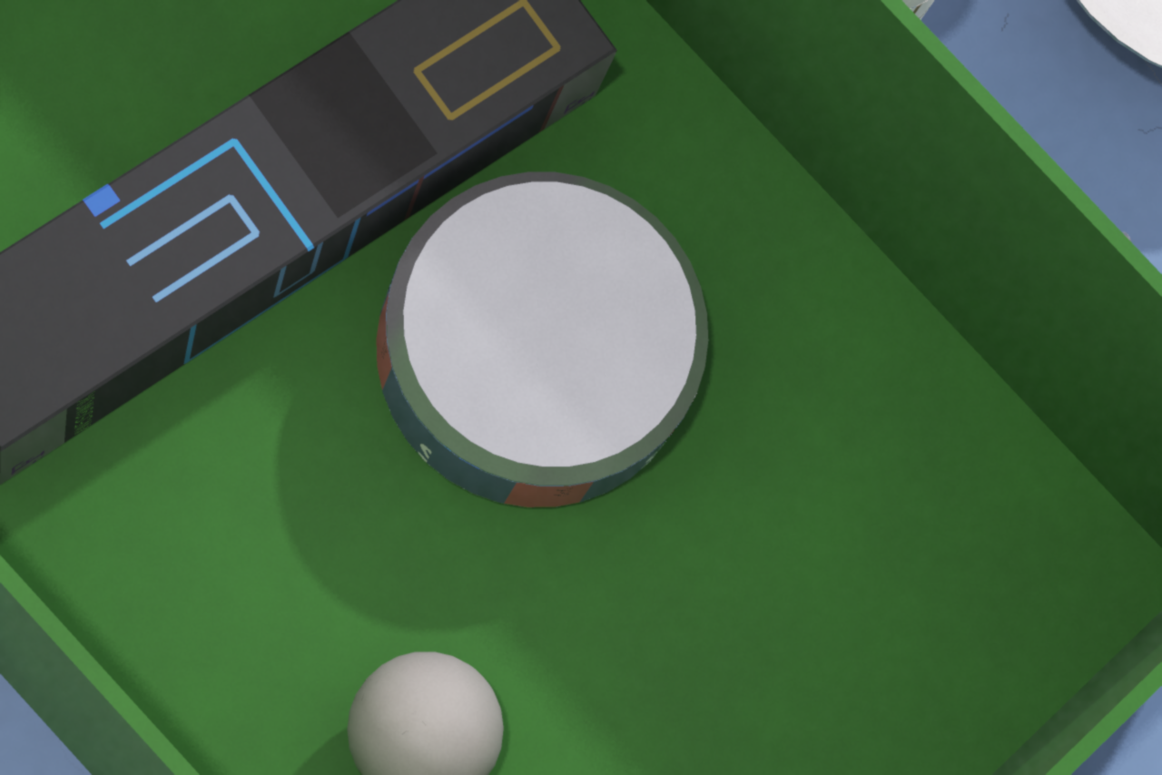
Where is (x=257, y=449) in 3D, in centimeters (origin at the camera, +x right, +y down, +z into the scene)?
(-8.6, 1.6, 98.1)

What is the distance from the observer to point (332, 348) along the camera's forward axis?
99.1 cm

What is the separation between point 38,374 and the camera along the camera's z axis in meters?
0.937

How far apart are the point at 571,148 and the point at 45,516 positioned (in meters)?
0.176

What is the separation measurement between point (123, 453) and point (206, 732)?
0.077 metres

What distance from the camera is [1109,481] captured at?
39.71 inches

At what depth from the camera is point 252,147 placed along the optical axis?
37.80 inches

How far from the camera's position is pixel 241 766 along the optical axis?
0.960 m

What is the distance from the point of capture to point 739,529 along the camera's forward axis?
39.20 inches

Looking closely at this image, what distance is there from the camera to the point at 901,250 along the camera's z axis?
1.010 metres

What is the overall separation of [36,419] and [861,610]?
227 millimetres

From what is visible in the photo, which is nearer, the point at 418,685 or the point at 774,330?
the point at 418,685

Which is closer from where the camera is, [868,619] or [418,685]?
[418,685]

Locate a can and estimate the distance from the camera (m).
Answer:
(541, 339), 0.964 m

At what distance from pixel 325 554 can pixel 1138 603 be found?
22.1 centimetres

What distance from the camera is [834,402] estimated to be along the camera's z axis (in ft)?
3.309

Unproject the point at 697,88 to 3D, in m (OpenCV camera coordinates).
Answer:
(0.032, -0.083, 1.025)
